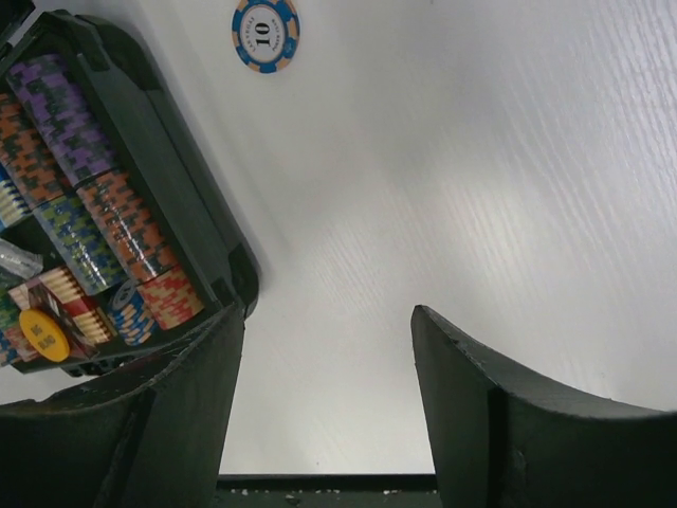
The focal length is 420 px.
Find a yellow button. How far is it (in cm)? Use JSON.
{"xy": [40, 328], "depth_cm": 32.1}
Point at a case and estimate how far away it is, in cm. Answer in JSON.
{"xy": [161, 158], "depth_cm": 25.1}
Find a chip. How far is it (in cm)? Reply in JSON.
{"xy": [267, 26], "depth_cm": 22.3}
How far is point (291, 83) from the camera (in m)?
0.233
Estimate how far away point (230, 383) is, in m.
0.129
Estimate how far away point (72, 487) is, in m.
0.056
